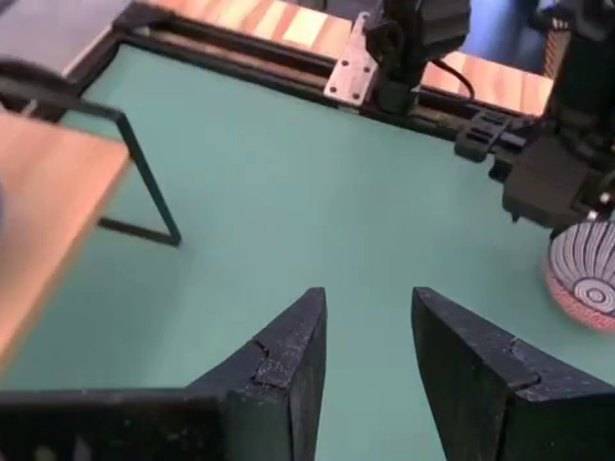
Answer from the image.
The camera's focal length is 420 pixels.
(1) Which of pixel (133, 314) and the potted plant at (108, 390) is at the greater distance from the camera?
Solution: The camera can't see the potted plant from here.
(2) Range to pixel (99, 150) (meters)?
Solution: 0.305 m
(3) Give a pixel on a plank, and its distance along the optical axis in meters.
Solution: (35, 231), 0.271 m
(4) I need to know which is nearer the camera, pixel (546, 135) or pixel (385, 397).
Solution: pixel (546, 135)
